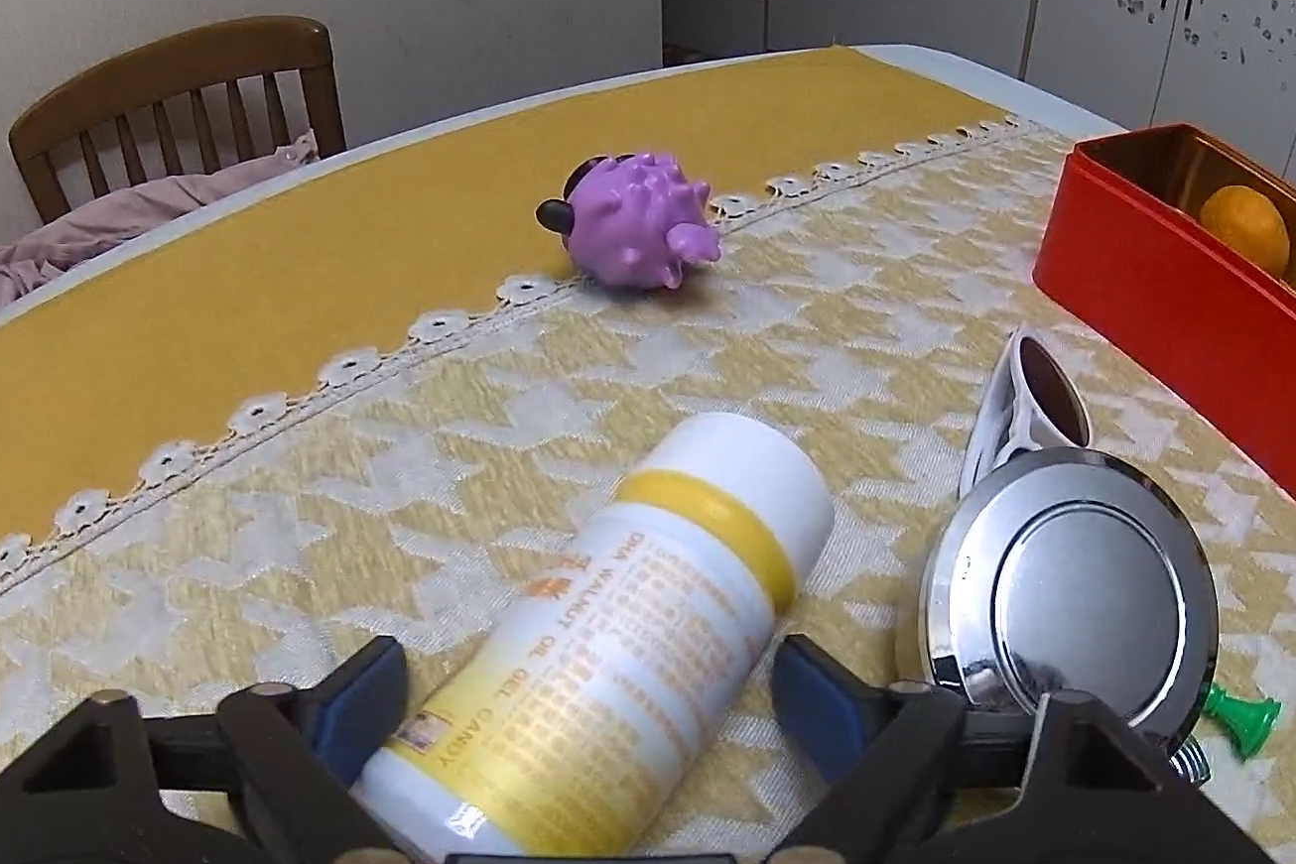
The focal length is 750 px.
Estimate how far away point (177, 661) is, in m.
0.164
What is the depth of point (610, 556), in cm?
13.2
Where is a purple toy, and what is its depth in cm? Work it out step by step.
Location: (633, 224)
Edge pixels: (581, 269), (686, 180)
Apparent size = √((686 - 581)² + (269 - 180)²) = 138 px
Physical size ≈ 4.7 cm
Distance = focal length · physical size / apparent size = 750 · 4.7 / 138 = 25.5 cm
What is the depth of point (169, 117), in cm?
76.1
